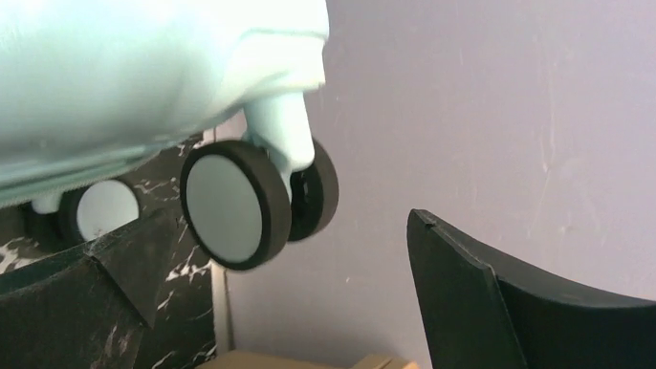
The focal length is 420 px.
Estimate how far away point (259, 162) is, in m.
0.156
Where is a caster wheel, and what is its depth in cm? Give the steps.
Position in the image: (99, 206)
Endpoints: (58, 223), (137, 197)
Size in pixels = √((137 - 58)² + (223 - 197)²) = 83 px
True size ≈ 5.8 cm
Depth = focal length · true size / size in pixels = 420 · 5.8 / 83 = 29.3 cm
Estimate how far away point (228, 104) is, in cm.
13.4
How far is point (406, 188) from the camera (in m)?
0.317
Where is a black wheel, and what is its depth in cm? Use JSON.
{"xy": [314, 183], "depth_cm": 17.4}
